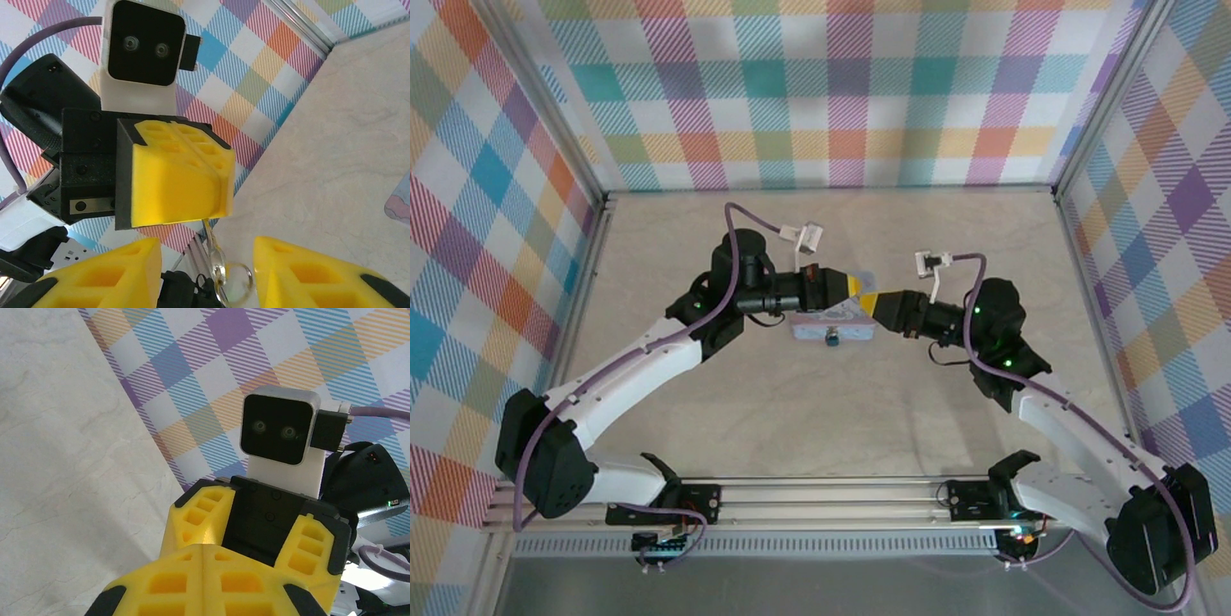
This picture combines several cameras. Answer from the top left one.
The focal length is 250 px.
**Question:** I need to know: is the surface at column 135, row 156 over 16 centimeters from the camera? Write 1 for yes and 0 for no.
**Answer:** 0

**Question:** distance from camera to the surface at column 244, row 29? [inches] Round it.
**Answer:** 30 inches

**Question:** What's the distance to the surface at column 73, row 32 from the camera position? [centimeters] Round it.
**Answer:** 66 centimeters

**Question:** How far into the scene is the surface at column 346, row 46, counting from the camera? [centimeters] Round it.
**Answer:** 69 centimeters

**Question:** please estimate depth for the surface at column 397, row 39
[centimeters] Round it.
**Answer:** 53 centimeters

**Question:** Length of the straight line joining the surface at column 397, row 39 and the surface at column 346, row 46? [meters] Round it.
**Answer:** 0.17 meters

